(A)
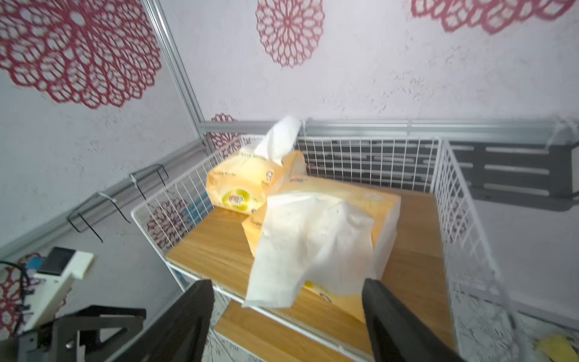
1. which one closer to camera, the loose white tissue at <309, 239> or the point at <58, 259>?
The loose white tissue at <309, 239>
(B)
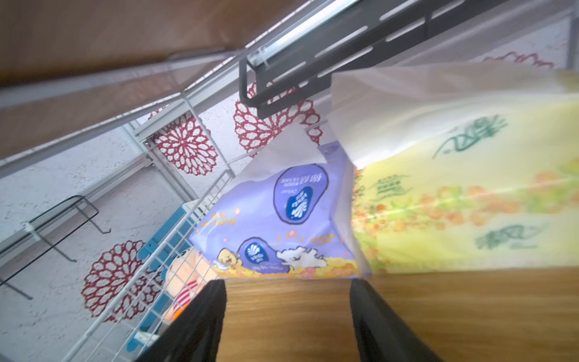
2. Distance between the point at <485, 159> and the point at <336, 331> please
0.102 m
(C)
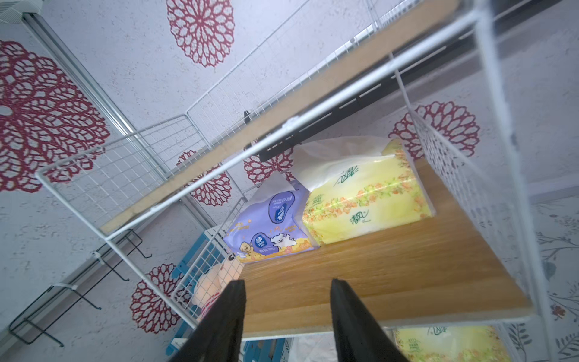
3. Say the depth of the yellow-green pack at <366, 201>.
0.198 m
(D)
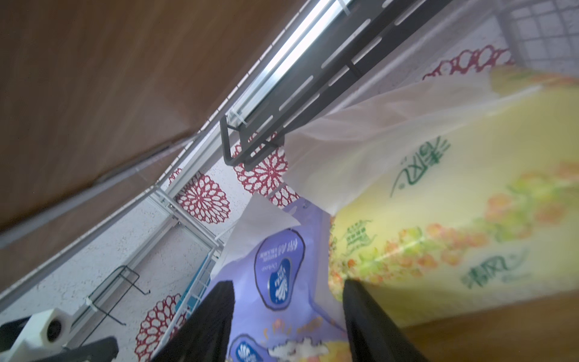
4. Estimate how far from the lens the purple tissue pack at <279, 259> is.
0.142 m
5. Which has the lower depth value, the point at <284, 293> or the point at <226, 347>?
The point at <226, 347>
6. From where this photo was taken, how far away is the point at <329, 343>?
0.101 m
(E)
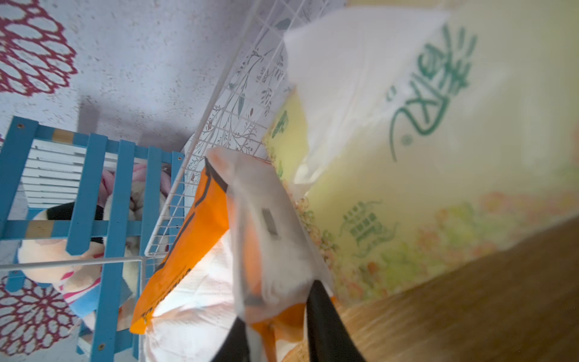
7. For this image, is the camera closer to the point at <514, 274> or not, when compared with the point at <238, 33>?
Yes
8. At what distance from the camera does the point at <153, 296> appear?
0.151 m
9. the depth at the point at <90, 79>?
0.311 m
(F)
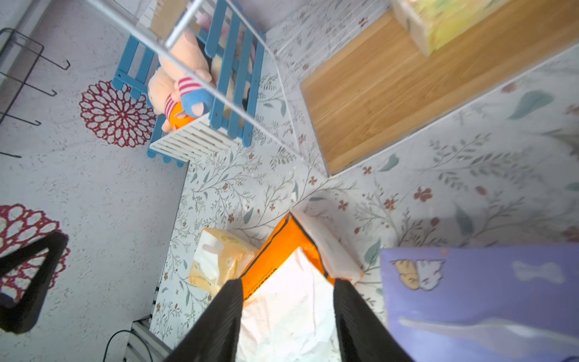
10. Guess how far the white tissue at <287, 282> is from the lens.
0.221 m
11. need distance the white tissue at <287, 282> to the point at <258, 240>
0.145 m
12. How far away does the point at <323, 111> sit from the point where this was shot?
0.335 m
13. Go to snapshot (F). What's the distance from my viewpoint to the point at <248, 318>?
0.231 m
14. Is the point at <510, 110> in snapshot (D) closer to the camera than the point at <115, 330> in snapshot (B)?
Yes
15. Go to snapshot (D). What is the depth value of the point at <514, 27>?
0.266 m
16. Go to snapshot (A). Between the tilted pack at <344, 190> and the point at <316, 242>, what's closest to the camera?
The point at <316, 242>
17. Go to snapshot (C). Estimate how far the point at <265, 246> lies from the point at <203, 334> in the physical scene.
0.210 m
